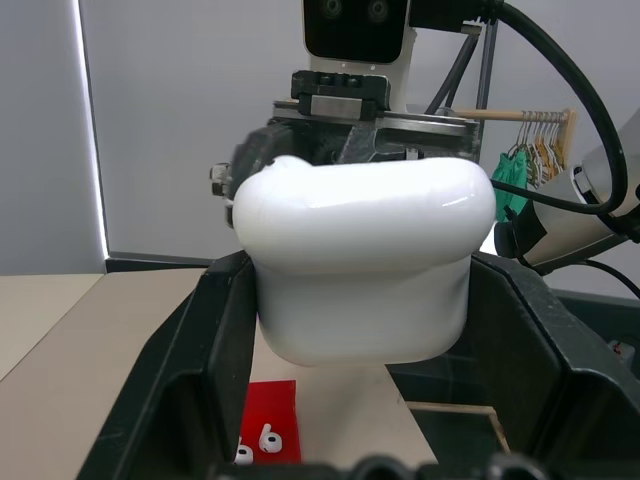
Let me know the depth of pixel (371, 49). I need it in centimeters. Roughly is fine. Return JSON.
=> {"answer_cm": 15}
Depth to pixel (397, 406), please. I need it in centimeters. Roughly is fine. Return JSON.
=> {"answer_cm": 36}
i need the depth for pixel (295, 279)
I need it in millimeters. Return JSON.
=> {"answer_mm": 86}
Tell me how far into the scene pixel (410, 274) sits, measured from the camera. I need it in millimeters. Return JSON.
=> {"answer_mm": 85}
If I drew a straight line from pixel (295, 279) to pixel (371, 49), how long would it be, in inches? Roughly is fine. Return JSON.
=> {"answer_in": 4}
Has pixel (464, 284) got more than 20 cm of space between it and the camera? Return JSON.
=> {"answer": false}
